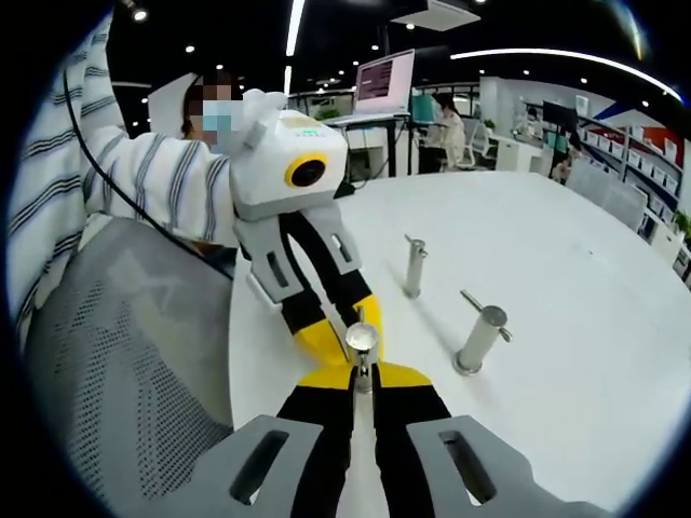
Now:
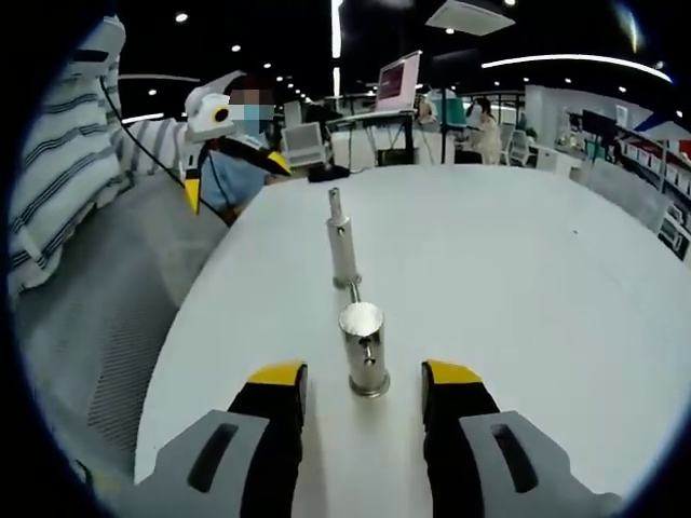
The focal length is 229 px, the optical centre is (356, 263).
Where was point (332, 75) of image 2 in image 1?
[283, 74]
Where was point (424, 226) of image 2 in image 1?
[487, 268]
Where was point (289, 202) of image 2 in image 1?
hidden
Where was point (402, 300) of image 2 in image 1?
[522, 370]
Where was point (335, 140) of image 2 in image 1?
hidden
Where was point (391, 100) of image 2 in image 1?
[375, 101]
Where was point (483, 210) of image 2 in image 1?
[518, 238]
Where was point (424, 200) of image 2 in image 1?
[462, 228]
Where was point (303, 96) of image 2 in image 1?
hidden
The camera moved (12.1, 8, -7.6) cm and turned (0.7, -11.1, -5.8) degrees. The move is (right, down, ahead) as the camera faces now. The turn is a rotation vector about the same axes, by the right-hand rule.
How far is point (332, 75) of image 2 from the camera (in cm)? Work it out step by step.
In image 1: (283, 74)
Lens distortion: too large to triangulate
Estimated depth ≈ 400.0 cm
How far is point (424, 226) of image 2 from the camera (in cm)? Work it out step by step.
In image 1: (487, 268)
Lens distortion: too large to triangulate
Estimated depth ≈ 29.9 cm
